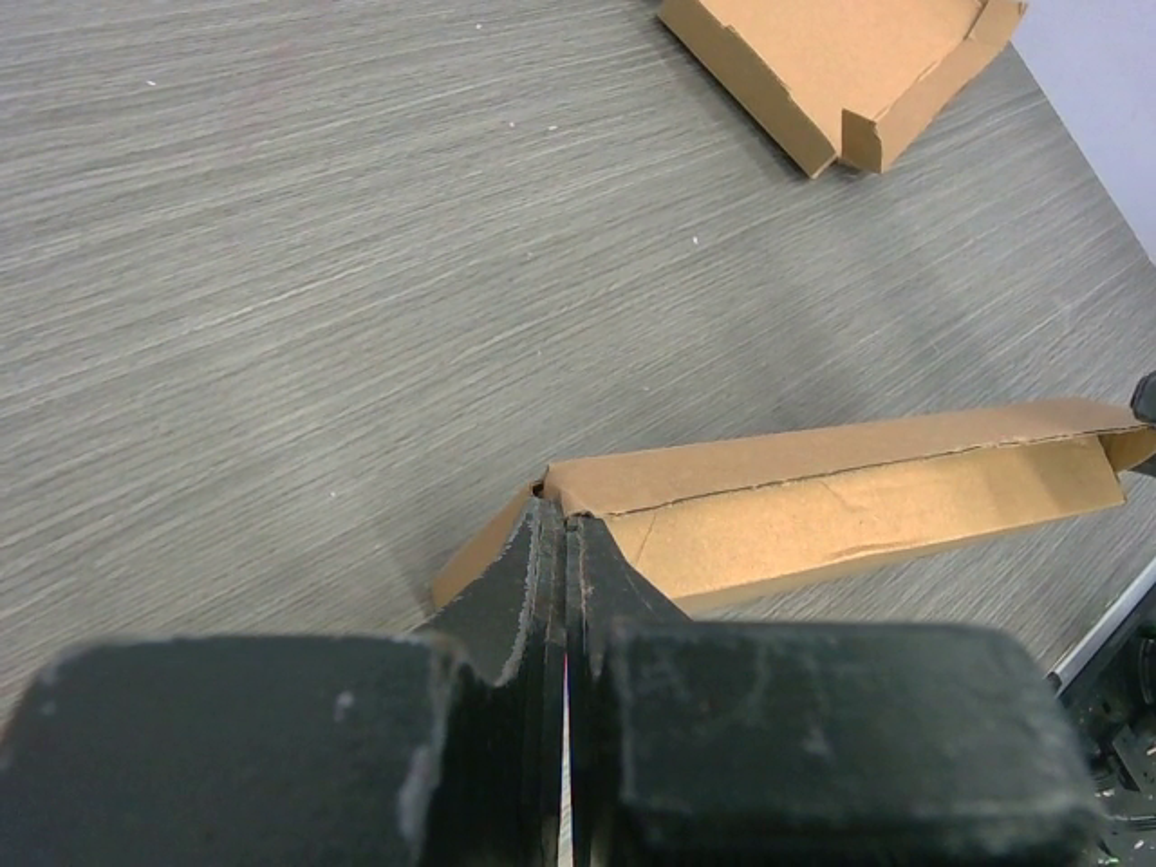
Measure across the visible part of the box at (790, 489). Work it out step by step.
Actual span: about 4.0 cm
Edges: (784, 434), (803, 585)
Span in pixels = sqrt((803 - 784)^2 + (585 - 434)^2) = 152 px
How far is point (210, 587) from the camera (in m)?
0.243
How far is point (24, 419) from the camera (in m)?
0.237
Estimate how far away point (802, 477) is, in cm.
17.6
